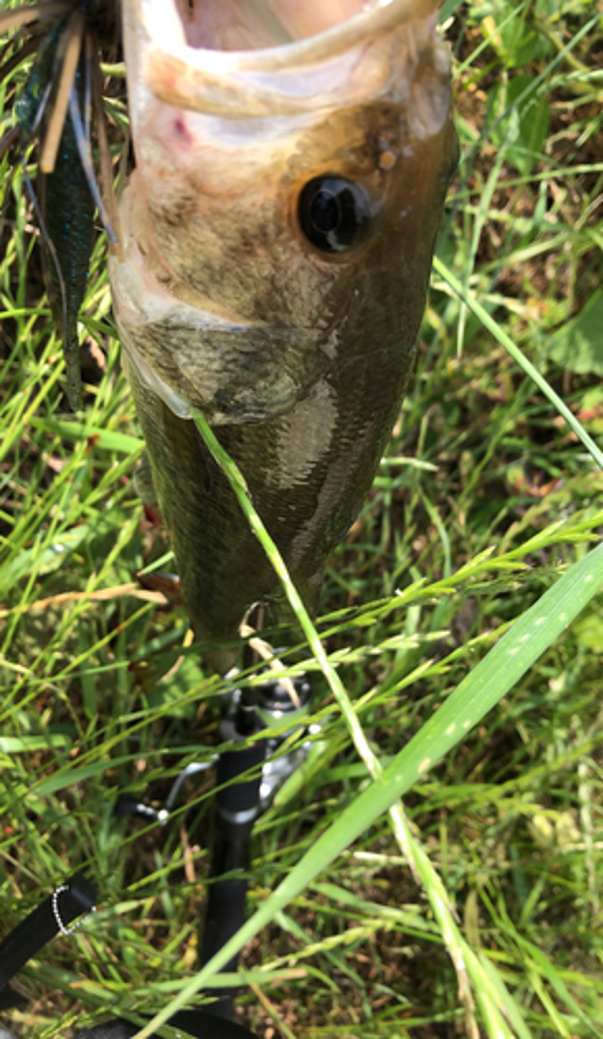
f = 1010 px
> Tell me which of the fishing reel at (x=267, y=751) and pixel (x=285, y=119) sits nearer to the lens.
pixel (x=285, y=119)
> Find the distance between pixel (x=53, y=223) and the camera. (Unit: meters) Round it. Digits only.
0.28
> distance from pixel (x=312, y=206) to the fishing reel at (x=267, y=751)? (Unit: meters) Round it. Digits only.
0.32
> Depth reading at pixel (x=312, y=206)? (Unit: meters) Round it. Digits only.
0.27
